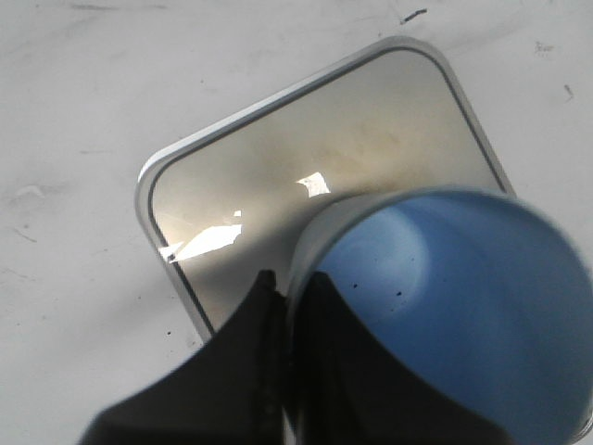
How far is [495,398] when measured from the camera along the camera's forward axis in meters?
0.148

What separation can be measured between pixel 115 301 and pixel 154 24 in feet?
0.437

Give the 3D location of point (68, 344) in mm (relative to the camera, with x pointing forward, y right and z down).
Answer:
(215, -107, 67)

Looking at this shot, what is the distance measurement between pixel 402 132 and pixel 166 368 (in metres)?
0.153

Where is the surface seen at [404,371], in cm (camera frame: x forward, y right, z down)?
(7.8, 1.8, 2.9)

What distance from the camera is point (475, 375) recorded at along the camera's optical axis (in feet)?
0.513

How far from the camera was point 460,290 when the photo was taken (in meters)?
0.176

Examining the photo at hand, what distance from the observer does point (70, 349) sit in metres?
0.215

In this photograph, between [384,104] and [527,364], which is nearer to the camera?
[527,364]

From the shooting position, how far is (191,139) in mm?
215

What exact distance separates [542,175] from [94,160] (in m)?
0.220

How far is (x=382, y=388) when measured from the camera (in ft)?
0.233

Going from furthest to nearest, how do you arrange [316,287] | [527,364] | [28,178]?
[28,178] → [527,364] → [316,287]

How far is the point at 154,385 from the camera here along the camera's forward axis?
2.76 inches

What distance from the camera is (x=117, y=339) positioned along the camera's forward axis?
21.6 cm

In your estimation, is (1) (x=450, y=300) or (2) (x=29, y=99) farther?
(2) (x=29, y=99)

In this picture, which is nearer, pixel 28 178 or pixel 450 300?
pixel 450 300

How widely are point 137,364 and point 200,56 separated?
150 mm

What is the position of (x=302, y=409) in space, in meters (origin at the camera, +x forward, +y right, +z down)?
(0.097, 0.001, 0.044)

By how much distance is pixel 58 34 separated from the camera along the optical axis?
21.7cm

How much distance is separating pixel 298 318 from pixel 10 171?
0.568ft

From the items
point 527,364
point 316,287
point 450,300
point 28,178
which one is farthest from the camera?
point 28,178
